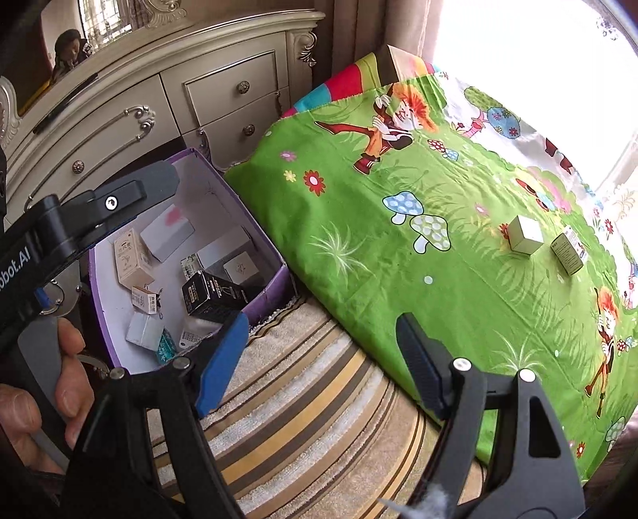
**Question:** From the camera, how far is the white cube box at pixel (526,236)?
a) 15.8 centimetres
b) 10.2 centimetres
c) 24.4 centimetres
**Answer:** c

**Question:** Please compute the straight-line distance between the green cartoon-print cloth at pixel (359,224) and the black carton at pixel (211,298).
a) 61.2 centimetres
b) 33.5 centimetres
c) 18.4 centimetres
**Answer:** c

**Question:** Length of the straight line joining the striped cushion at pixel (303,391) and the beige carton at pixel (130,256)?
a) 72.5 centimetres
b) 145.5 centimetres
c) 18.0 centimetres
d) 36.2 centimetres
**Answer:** d

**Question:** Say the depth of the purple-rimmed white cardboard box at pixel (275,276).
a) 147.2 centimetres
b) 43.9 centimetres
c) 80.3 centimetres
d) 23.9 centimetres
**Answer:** d

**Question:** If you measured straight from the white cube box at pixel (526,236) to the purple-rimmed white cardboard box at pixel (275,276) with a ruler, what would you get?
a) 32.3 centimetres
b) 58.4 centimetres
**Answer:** a

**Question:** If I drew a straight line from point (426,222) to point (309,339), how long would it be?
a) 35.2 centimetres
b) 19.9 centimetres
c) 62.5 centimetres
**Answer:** b

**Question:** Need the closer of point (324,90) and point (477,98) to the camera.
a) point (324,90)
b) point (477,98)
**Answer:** a

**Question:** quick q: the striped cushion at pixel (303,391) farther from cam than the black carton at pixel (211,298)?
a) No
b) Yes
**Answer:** a

